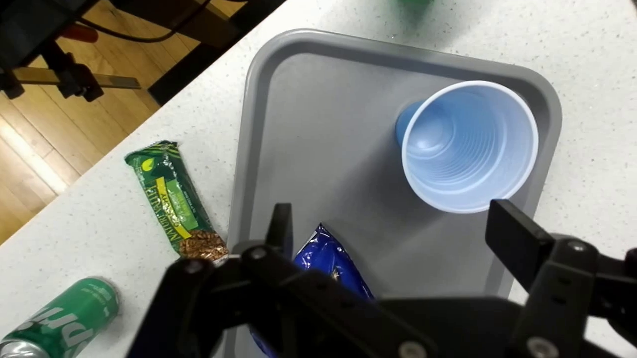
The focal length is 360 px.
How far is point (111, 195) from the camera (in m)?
0.39
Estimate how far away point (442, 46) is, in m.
0.35
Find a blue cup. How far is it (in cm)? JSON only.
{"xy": [468, 130], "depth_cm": 32.7}
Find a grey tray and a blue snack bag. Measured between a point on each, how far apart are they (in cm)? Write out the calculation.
Grey tray: pixel (332, 85), depth: about 35.6 cm
Blue snack bag: pixel (321, 255), depth: about 37.4 cm
Difference in the image plane: about 17.1 cm
Depth difference = 37.4 - 35.6 = 1.8 cm
Distance = sqrt(difference in the image plane^2 + depth difference^2) = sqrt(17.1^2 + 1.8^2) = 17.2 cm
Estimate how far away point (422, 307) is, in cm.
9.0
